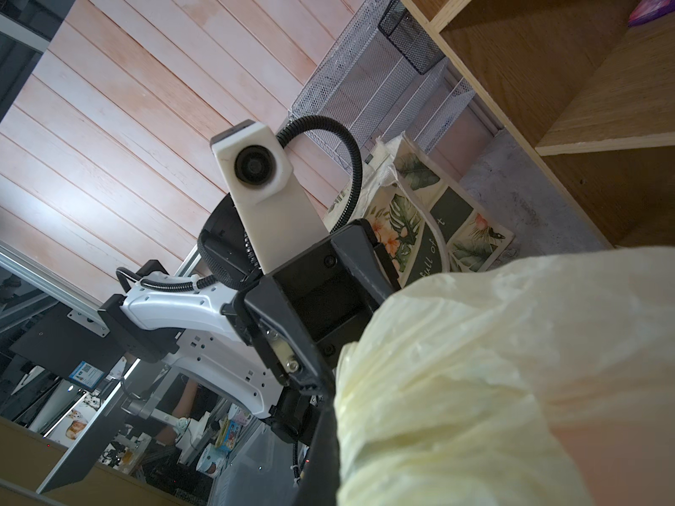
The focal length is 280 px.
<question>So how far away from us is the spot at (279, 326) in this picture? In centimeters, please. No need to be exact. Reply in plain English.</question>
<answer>The z-distance from the camera to the spot at (279, 326) is 13 cm.</answer>
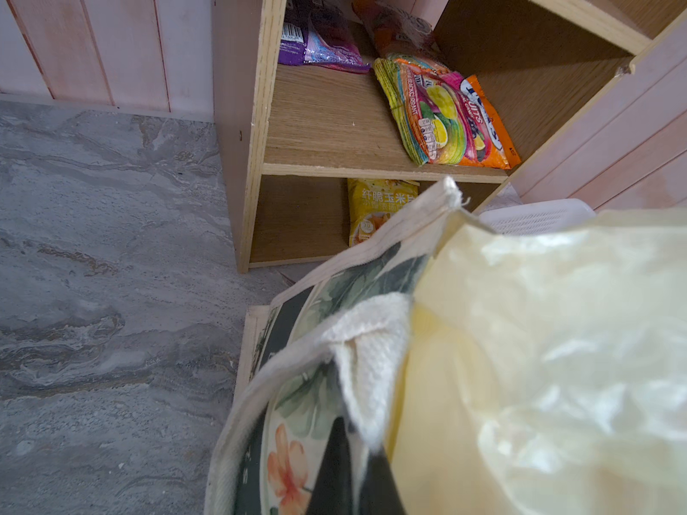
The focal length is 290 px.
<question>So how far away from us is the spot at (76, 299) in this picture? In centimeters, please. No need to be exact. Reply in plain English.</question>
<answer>The z-distance from the camera to the spot at (76, 299) is 30 cm.</answer>
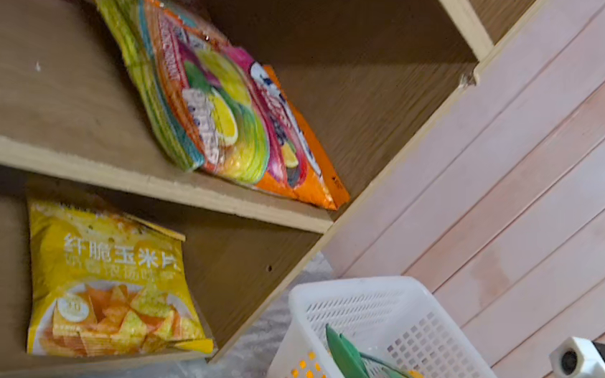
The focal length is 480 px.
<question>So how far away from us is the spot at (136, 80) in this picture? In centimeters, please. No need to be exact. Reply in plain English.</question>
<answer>The z-distance from the camera to the spot at (136, 80) is 27 cm.</answer>
